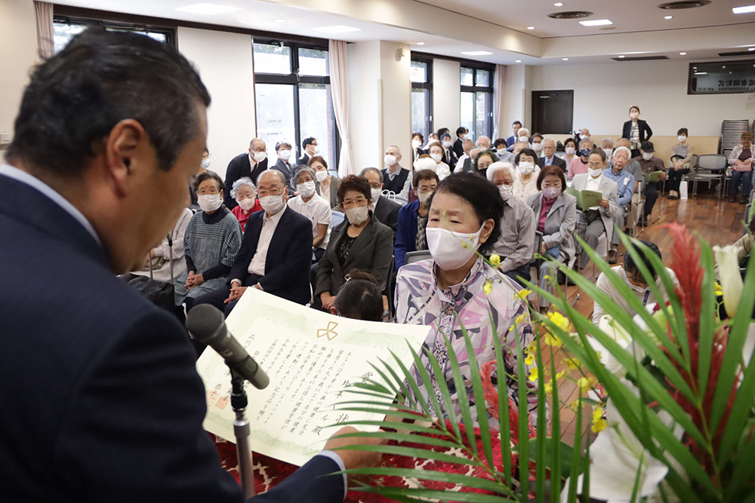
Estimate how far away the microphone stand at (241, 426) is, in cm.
95.9
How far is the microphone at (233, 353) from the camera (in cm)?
86.9
